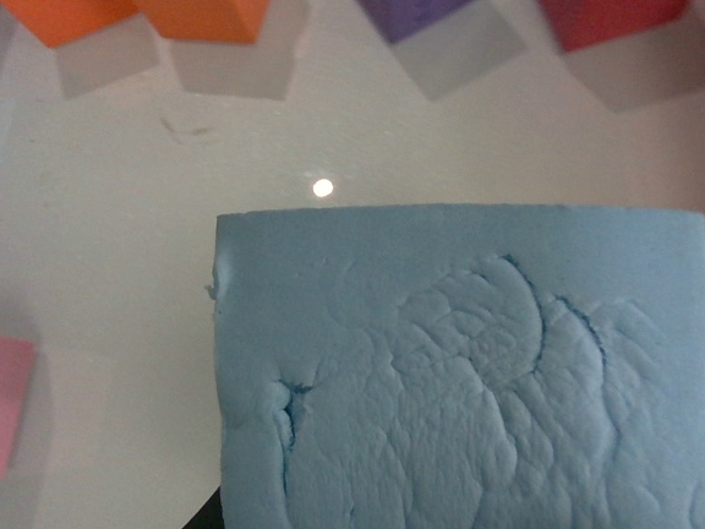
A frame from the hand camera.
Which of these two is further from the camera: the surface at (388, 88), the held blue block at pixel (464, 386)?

surface at (388, 88)

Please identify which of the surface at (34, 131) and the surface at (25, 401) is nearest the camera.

surface at (25, 401)

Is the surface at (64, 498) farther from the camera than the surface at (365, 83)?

No

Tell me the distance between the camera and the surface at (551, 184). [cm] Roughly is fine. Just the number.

23

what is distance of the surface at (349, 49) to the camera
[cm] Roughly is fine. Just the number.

27

